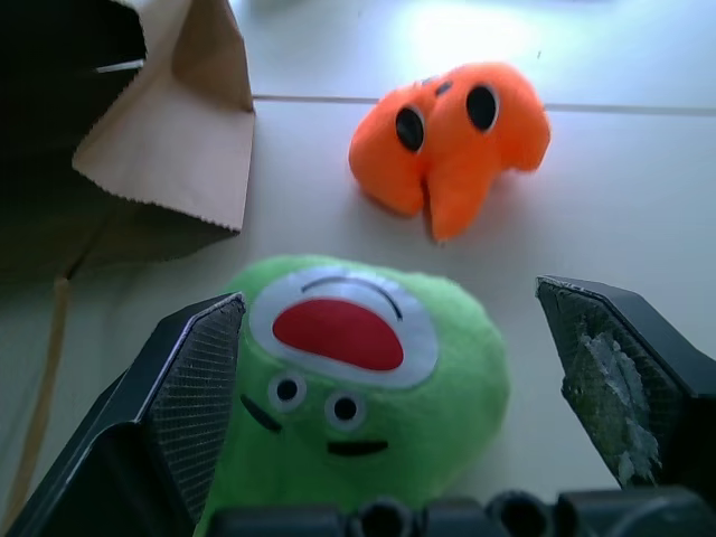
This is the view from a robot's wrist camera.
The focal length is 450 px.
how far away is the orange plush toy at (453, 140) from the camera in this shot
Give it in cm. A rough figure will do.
19 cm
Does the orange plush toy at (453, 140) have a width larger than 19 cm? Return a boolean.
false
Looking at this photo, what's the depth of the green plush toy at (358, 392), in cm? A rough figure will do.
11 cm
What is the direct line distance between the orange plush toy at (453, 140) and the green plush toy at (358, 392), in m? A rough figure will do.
0.12 m
